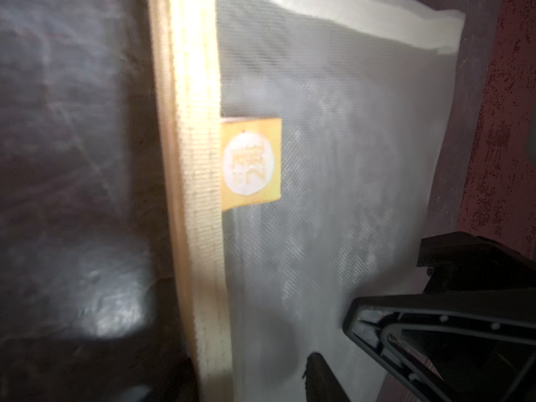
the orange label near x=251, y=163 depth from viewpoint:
0.084 meters
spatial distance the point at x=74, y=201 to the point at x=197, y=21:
0.047 meters
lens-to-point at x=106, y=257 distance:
0.067 meters
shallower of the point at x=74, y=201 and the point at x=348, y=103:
the point at x=74, y=201
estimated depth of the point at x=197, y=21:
0.067 meters
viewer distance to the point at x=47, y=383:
0.061 meters
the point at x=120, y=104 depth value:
0.063 meters
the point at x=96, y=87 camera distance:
0.059 meters
